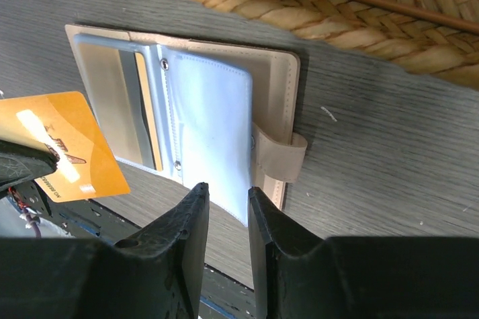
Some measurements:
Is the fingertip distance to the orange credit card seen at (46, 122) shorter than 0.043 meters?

no

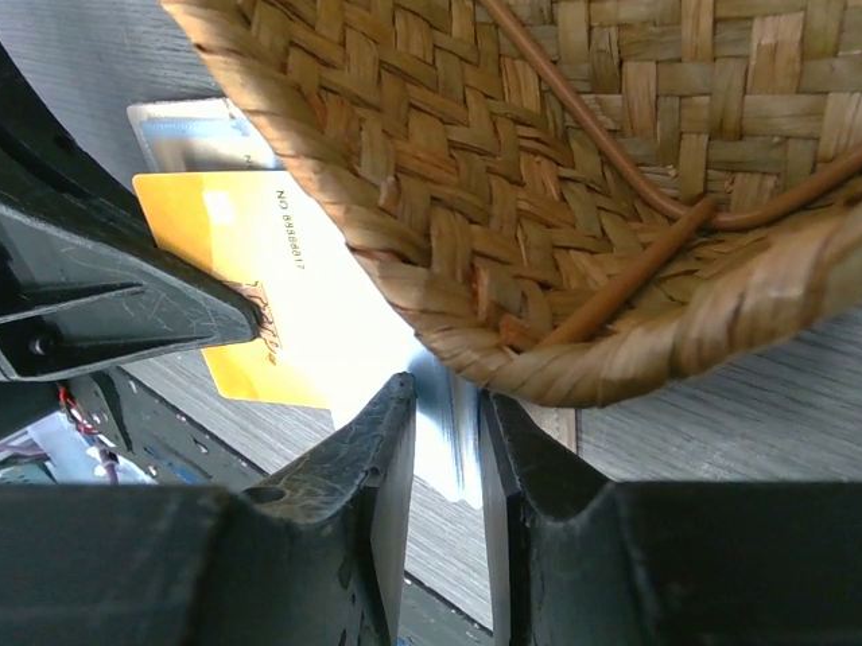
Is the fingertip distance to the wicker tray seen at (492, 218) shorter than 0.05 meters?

no

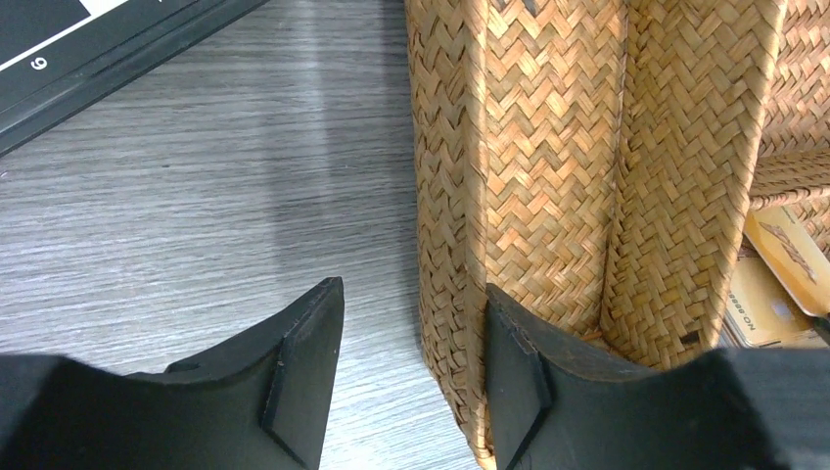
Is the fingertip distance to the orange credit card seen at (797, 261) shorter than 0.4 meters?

yes

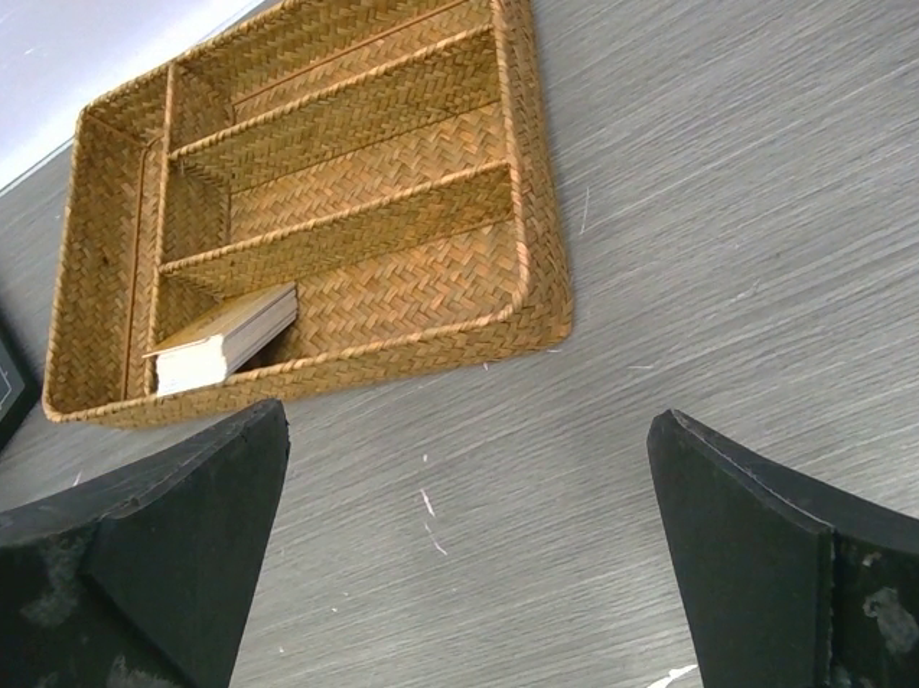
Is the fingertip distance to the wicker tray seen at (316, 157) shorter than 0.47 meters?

yes

